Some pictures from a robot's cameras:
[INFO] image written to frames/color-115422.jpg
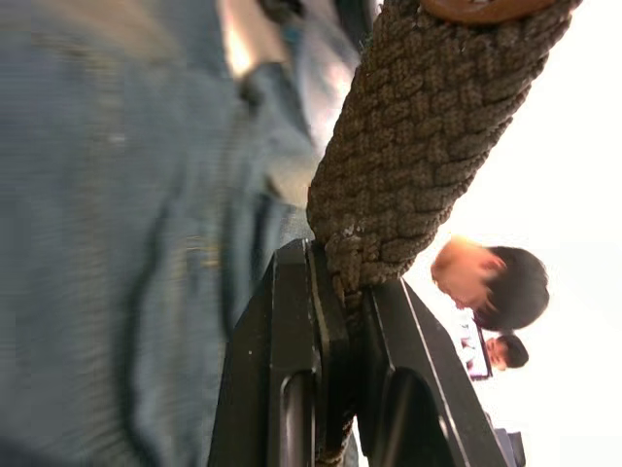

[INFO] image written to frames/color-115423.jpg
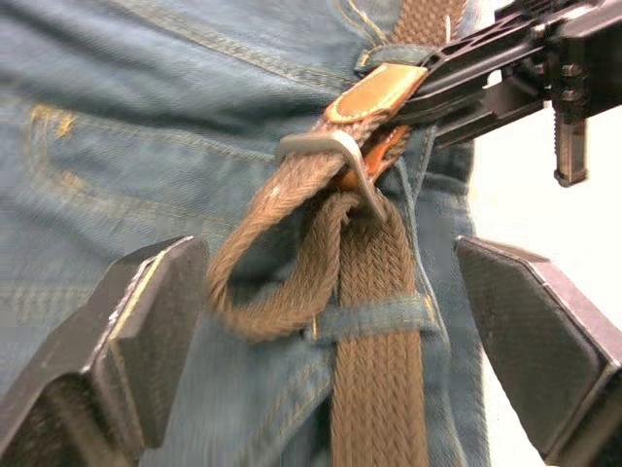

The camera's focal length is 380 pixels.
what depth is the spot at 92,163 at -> 0.169 meters
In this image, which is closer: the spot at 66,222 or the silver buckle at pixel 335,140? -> The silver buckle at pixel 335,140
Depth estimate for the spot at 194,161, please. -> 0.177 meters
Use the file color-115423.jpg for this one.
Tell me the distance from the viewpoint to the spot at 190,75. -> 0.192 meters
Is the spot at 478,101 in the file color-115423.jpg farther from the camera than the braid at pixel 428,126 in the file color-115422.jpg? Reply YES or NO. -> YES
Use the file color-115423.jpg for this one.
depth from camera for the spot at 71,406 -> 0.053 meters
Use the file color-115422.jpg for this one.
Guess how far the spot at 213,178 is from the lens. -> 0.215 meters
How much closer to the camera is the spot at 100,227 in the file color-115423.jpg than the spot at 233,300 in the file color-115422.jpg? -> 0.048 meters
